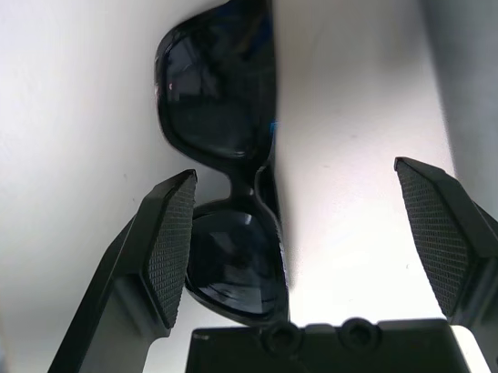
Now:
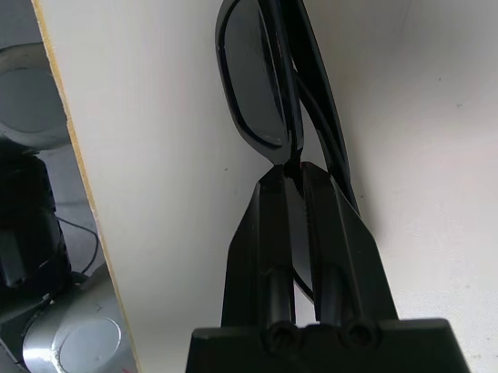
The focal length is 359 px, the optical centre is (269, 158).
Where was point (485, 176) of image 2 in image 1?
[374, 204]
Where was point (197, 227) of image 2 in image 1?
[76, 231]
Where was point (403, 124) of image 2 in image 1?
[303, 144]
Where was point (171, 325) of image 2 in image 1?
[38, 336]
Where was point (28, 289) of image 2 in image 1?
out of view
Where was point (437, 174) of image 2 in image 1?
[331, 197]
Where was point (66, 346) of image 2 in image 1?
out of view
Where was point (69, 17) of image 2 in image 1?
out of view
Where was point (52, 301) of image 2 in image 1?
out of view
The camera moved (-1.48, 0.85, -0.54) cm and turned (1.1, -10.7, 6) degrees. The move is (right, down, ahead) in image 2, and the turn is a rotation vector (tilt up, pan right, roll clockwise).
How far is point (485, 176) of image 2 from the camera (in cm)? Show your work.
In image 1: (374, 204)
Lens distortion: small
With the camera's turn undone = (374, 204) rotated by (-1.1, 10.7, -6) degrees = (457, 199)
Shift in x = 457 − 485 = -28 px
Pixels from centre = 457 − 269 = 188 px
Depth = (focal length × move right − pixels from centre × move ahead) / shift = (359 × (-1.48) − 188 × (-0.54)) / (-28) = (-531.32 − (-101.52)) / (-28) = -429.8 / (-28) = 15.3 cm
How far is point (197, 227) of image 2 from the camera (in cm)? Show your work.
In image 1: (76, 231)
Lens distortion: small
With the camera's turn undone = (76, 231) rotated by (-1.1, 10.7, -6) degrees = (163, 248)
Shift in x = 163 − 197 = -34 px
Pixels from centre = 163 − 269 = -106 px
Depth = (focal length × move right − pixels from centre × move ahead) / shift = (359 × (-1.48) − (-106) × (-0.54)) / (-34) = (-531.32 − 57.24) / (-34) = -588.56 / (-34) = 17.3 cm
